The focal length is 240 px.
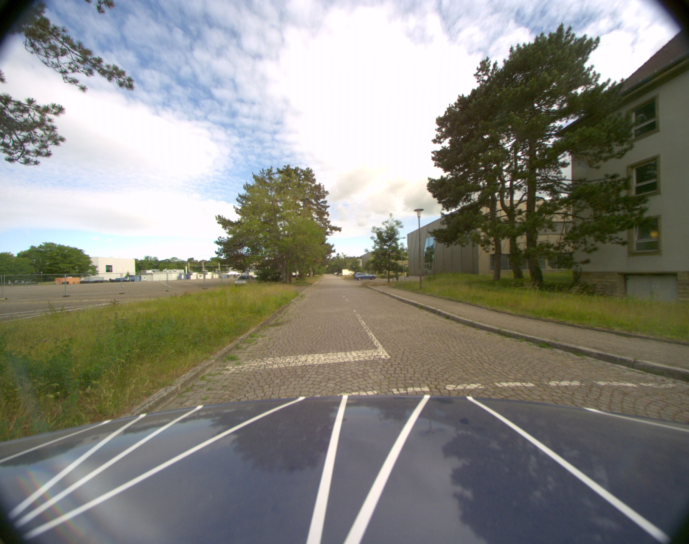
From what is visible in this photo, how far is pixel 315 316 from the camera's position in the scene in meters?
9.39

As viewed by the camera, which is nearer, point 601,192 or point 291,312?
point 291,312

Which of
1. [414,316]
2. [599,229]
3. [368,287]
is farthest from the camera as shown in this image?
[368,287]

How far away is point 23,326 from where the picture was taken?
693cm

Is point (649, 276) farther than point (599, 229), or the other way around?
point (649, 276)

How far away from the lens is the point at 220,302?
10.5 metres

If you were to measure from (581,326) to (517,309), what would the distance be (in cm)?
217

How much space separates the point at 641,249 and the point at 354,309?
18993 mm

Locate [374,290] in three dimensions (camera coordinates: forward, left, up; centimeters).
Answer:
(2166, -257, -142)

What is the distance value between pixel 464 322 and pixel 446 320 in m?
0.82

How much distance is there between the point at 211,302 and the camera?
36.5 ft

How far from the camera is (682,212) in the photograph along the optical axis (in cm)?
1291

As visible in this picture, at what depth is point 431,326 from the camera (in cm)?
766

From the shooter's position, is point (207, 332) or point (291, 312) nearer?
point (207, 332)

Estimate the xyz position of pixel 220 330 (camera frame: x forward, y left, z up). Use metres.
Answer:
(6.37, 3.29, -1.47)

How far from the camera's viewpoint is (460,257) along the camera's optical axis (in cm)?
3497

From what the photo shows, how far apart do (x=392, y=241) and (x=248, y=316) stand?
21218 mm

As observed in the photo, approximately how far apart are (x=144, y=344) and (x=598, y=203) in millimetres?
18800

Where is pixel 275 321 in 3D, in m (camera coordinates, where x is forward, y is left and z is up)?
(9.23, 2.68, -1.77)

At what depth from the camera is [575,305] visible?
7.84 metres

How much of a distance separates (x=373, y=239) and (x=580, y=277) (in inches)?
715

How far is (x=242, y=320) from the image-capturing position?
770 centimetres

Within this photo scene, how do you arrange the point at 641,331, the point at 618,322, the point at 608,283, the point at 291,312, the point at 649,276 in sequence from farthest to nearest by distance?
the point at 608,283
the point at 649,276
the point at 291,312
the point at 618,322
the point at 641,331
